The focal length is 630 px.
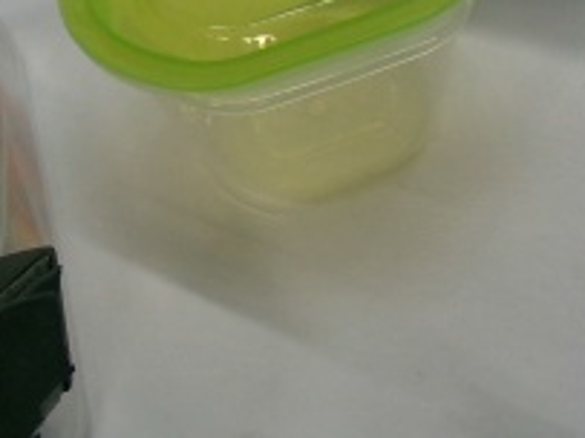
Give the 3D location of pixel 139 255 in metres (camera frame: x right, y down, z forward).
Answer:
(-0.044, 0.010, 0.182)

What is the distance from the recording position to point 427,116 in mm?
187

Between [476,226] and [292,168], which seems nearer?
[476,226]

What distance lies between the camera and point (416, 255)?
0.530 ft

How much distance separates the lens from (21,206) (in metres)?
0.203

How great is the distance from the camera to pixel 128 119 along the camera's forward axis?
21.5 cm

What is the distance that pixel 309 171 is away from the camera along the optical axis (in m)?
0.185

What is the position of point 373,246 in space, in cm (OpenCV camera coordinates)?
(2.2, 0.7, 16.6)

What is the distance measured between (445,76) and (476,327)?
0.085 meters

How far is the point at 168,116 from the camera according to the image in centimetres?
21.2

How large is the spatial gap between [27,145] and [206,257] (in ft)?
0.287

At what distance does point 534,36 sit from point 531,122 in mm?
37

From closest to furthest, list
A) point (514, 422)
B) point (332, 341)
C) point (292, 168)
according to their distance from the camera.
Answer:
point (514, 422) → point (332, 341) → point (292, 168)

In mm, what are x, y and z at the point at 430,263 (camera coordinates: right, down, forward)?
(35, 11, 159)

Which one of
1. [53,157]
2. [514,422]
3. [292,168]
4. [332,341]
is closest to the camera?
[514,422]

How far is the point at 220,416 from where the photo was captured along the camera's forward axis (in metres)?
0.149

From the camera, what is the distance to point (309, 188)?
181mm

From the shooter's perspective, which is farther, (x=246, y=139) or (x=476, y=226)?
(x=246, y=139)

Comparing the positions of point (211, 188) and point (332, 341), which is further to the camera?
point (211, 188)

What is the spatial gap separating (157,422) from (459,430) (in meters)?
0.071

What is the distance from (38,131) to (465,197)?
148 mm

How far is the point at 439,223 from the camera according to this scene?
16.5 centimetres
